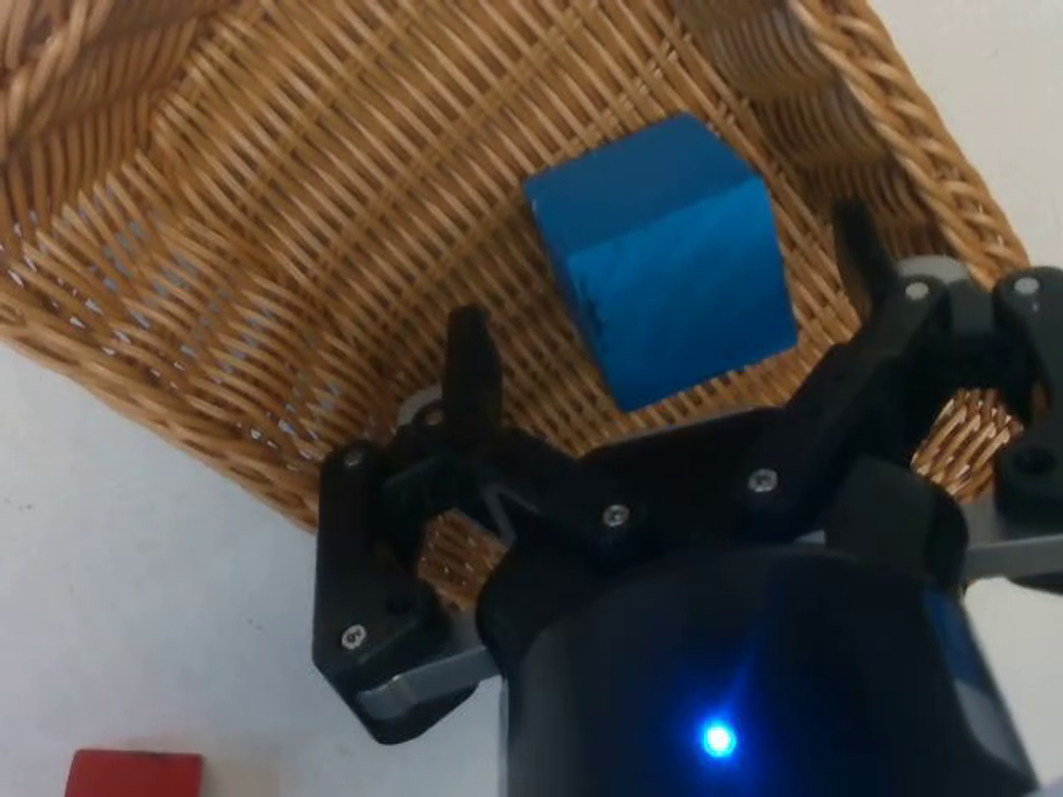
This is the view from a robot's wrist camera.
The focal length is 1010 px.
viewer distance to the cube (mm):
238
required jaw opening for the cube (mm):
51
